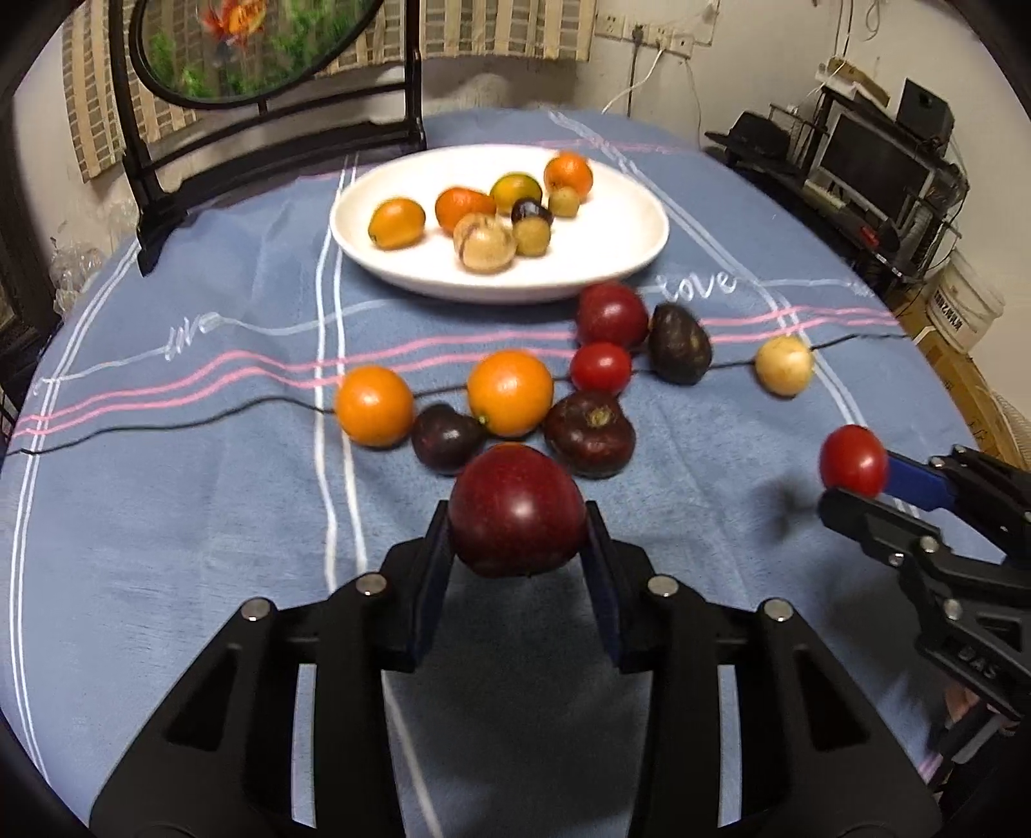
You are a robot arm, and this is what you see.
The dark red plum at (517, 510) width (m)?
0.037 meters

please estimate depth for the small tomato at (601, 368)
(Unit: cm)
18.4 centimeters

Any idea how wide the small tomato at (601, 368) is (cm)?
3.0 centimeters

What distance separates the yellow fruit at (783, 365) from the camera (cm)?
19.3 centimeters

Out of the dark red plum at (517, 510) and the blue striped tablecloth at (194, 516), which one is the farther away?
the blue striped tablecloth

